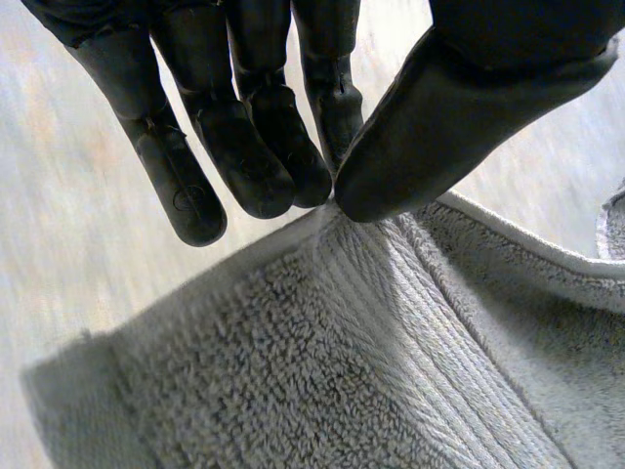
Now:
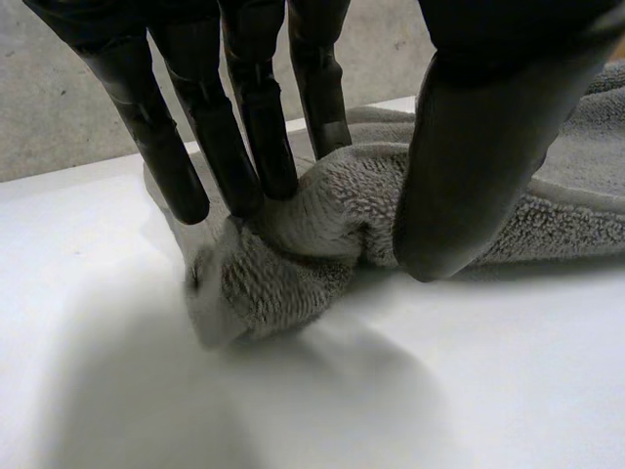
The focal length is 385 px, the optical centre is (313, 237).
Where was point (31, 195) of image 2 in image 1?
out of view
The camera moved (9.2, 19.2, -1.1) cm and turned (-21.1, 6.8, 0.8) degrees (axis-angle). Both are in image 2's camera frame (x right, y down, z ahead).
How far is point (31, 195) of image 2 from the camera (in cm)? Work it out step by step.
Same point in image 1: out of view, so can't triangulate
Depth by eye ≈ 44.9 cm
